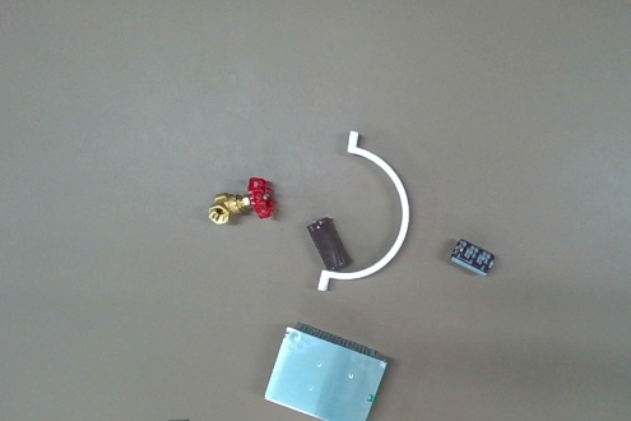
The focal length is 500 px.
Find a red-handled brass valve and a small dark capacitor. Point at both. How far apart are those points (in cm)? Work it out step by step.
Red-handled brass valve: pixel (258, 200), depth ≈ 58.5 cm
Small dark capacitor: pixel (326, 239), depth ≈ 61.0 cm
Gap in the image plane ≈ 9.1 cm
Depth gap = 61.0 - 58.5 = 2.5 cm
Total distance = √(gap in the image plane² + depth gap²) = √(9.1² + 2.5²) = 9.4 cm
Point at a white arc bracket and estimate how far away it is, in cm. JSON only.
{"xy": [355, 148], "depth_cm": 59.4}
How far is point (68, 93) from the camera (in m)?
0.625
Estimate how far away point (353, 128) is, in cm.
61.3
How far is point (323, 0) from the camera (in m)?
0.598
